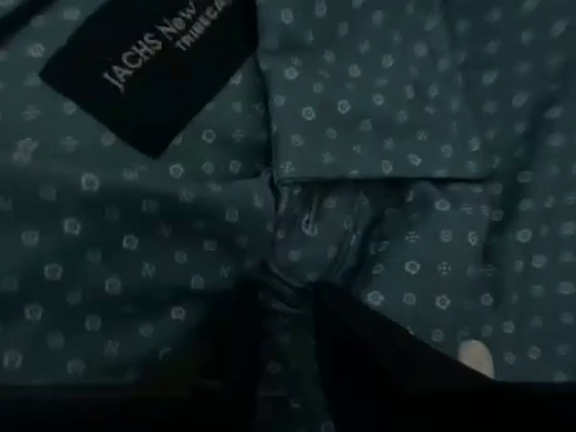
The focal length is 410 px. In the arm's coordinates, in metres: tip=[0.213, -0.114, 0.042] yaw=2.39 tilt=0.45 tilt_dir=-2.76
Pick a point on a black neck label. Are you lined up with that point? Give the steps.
Black neck label: at (150, 64)
Where the gripper would land: (292, 300)
Error right in the image: about -0.037 m
Error up in the image: about 0.060 m
Image right, in the arm's axes = (cos(yaw), sin(yaw)) = (cos(2.39), sin(2.39)) = (-0.731, 0.683)
Image up, in the arm's axes = (-sin(yaw), cos(yaw)) = (-0.683, -0.731)
Move = error right * image right + error up * image up = -0.037 * (-0.731, 0.683) + 0.060 * (-0.683, -0.731) = (-0.014, -0.069) m
Target = tip + move = (0.213, -0.114) + (-0.014, -0.069) = (0.199, -0.183) m
Distance to move = sqrt((-0.014)^2 + (-0.069)^2) = 0.070 m
Lined up (within 0.02 m)? 0.070 >= 0.02, so no
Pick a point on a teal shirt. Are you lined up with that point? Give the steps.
Teal shirt: at (304, 244)
Where the gripper would land: (292, 300)
Error right in the image: about 0.001 m
Error up in the image: about 0.016 m
Image right, in the arm's axes = (cos(yaw), sin(yaw)) = (cos(2.39), sin(2.39)) = (-0.731, 0.683)
Image up, in the arm's axes = (-sin(yaw), cos(yaw)) = (-0.683, -0.731)
Move = error right * image right + error up * image up = 0.001 * (-0.731, 0.683) + 0.016 * (-0.683, -0.731) = (-0.012, -0.011) m
Target = tip + move = (0.213, -0.114) + (-0.012, -0.011) = (0.201, -0.125) m
Distance to move = sqrt((-0.012)^2 + (-0.011)^2) = 0.016 m
Lined up (within 0.02 m)? 0.016 < 0.02, so yes
